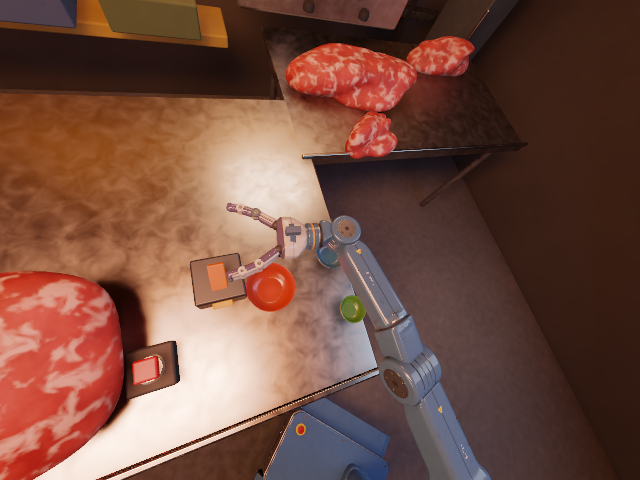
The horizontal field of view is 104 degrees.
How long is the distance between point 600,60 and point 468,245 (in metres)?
1.44

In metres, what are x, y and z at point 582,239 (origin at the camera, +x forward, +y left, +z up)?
(1.798, -1.894, 0.004)

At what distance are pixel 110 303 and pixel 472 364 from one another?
87.18 inches

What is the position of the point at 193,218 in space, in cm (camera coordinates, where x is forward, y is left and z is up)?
(83.6, 42.4, 7.2)

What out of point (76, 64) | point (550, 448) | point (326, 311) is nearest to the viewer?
point (326, 311)

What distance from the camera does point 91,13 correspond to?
107.0 centimetres

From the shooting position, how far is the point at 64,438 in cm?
48.1

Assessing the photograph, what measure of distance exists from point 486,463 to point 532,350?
3.135 ft

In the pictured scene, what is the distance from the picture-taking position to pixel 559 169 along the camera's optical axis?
1853 mm

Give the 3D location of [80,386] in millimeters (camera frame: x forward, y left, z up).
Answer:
(499, 479, -293)

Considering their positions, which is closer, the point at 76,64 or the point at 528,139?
the point at 76,64

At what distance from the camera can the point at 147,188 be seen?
2.730 ft

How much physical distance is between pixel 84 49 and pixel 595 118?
336.0cm

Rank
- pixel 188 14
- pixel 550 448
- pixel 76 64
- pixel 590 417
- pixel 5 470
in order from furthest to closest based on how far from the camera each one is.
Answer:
pixel 590 417 → pixel 550 448 → pixel 76 64 → pixel 188 14 → pixel 5 470

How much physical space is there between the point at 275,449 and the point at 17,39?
106.73 inches

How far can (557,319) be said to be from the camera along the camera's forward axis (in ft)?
6.64

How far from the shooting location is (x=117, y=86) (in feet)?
6.13

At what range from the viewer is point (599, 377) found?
1838mm

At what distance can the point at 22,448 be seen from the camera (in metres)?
0.44

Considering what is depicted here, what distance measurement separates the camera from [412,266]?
203.8 centimetres

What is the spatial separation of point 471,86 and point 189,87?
2.10 meters
